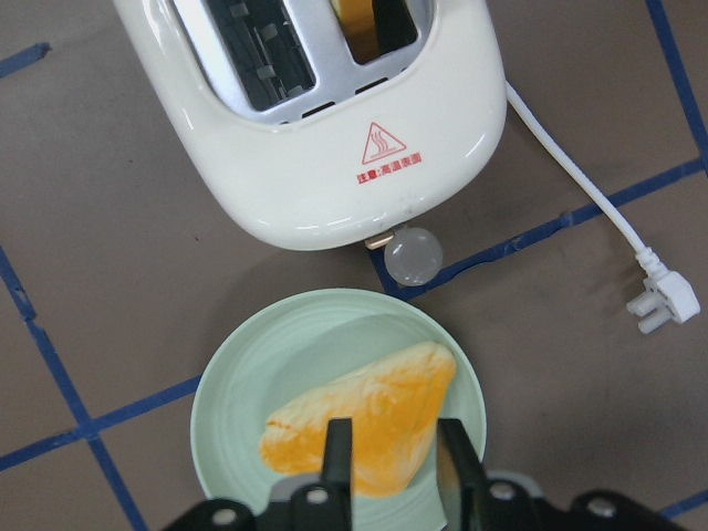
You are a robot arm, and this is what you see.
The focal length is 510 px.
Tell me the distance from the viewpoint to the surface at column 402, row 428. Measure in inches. I'd say 12.7 in.
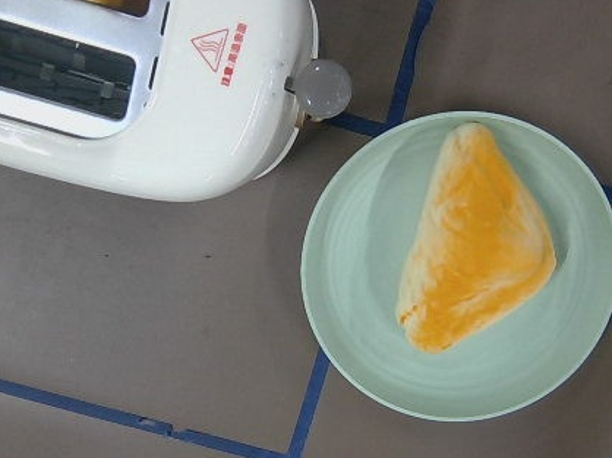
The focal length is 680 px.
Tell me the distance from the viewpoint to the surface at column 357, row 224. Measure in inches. I'd say 17.1 in.
